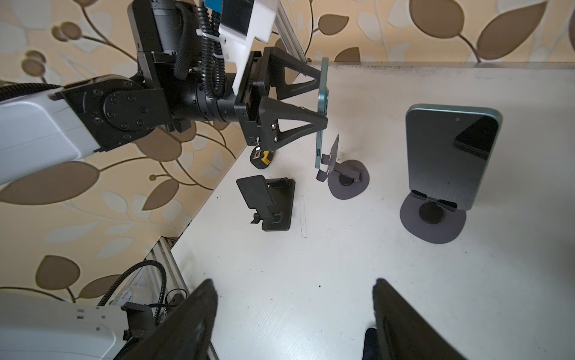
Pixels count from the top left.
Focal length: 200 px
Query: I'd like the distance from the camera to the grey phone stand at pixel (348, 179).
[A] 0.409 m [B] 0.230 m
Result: A
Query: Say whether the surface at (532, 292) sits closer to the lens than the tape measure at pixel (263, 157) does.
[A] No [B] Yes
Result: B
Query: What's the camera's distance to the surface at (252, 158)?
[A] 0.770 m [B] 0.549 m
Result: B
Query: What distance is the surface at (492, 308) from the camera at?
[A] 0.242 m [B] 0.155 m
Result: A
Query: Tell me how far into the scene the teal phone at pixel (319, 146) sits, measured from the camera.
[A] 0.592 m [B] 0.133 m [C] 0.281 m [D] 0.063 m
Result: C
